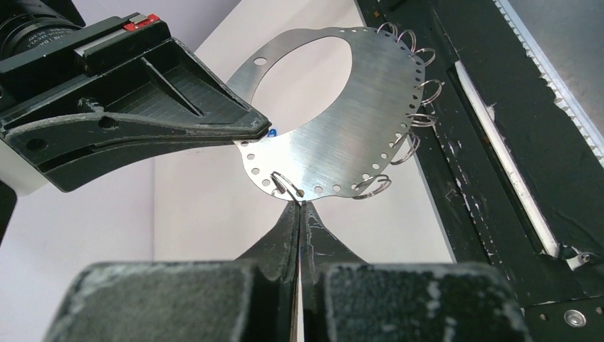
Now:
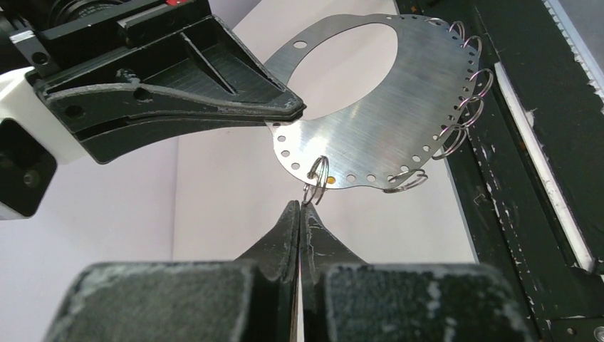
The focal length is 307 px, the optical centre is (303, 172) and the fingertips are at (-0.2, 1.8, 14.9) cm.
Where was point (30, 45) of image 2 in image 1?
out of view
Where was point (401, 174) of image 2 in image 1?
[363, 181]
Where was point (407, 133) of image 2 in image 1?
[366, 143]
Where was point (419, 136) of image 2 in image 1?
[377, 145]
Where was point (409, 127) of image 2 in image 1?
[368, 137]
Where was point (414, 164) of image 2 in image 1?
[374, 171]
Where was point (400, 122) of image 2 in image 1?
[359, 133]
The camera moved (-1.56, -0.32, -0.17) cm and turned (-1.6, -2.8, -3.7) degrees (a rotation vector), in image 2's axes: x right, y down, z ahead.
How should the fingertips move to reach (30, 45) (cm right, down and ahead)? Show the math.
Match in image 1: out of view, so can't triangulate
Depth by eye ≈ 13.8 cm
Right of the camera ≈ -12.4 cm
Down from the camera ≈ -5.8 cm
From the fingertips = (right, down, depth) - fingertips = (-12.4, -5.8, 13.8) - (-0.2, 1.8, 14.9) = (-12.2, -7.6, -1.1) cm
Between the fingers? no
